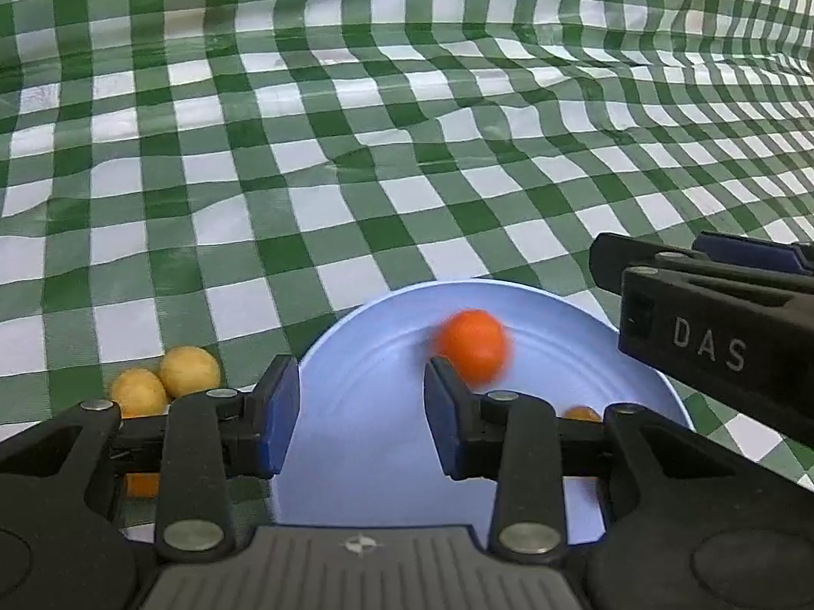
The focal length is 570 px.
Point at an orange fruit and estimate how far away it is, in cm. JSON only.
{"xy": [472, 340], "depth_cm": 25.5}
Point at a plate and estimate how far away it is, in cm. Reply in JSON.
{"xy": [361, 465], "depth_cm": 23.1}
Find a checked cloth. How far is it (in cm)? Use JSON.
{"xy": [198, 31], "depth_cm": 43.8}
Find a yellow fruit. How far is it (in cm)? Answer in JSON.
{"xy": [186, 371], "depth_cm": 24.3}
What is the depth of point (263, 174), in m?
0.362
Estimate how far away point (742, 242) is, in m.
0.169
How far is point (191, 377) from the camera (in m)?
0.243
